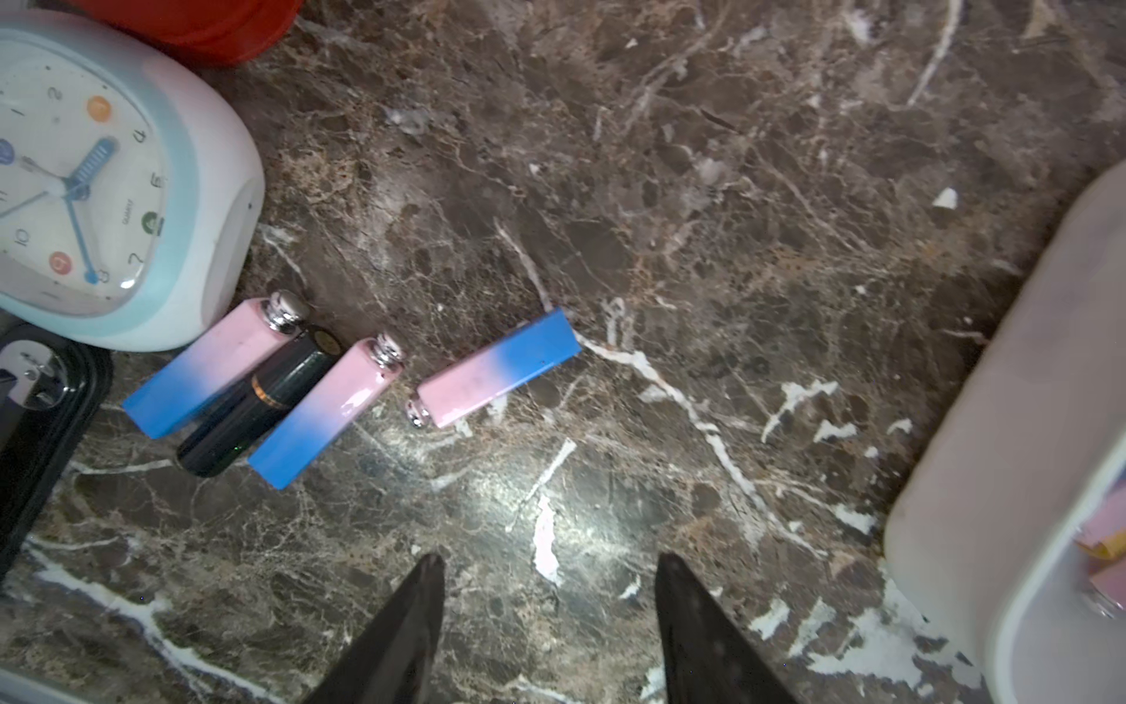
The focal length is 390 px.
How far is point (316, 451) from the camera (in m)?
0.168
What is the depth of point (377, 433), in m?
0.188
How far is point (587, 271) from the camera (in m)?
0.179
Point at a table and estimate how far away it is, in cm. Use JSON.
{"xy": [669, 183], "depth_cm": 17.4}
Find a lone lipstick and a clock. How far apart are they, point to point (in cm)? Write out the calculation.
Lone lipstick: at (499, 365), depth ≈ 16.5 cm
Clock: at (92, 183), depth ≈ 13.4 cm
Difference in the image plane ≈ 14.8 cm
Depth difference = 16.5 − 13.4 = 3.1 cm
Total distance = √(difference in the image plane² + depth difference²) = √(14.8² + 3.1²) = 15.1 cm
